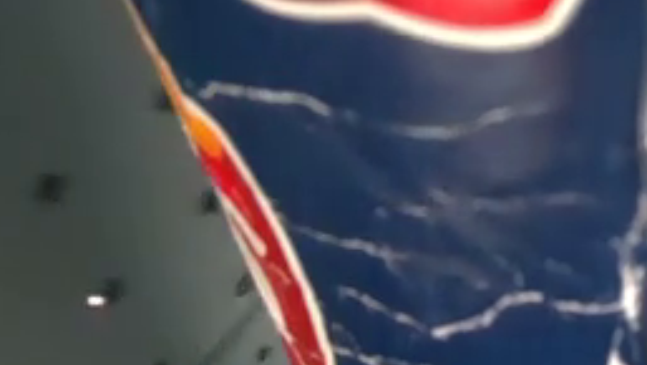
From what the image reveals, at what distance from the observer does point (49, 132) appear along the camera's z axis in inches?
5.02

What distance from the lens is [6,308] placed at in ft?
0.432

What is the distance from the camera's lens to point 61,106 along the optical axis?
5.02 inches

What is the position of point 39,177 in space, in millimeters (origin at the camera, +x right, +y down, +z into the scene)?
(-40, 0, 129)

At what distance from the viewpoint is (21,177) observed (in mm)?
126

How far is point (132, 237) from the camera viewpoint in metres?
0.149

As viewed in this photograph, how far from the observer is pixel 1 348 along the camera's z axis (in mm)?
133

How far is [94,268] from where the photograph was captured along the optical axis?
144 millimetres

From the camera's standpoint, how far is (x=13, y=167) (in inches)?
4.89

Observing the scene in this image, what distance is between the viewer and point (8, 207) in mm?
126
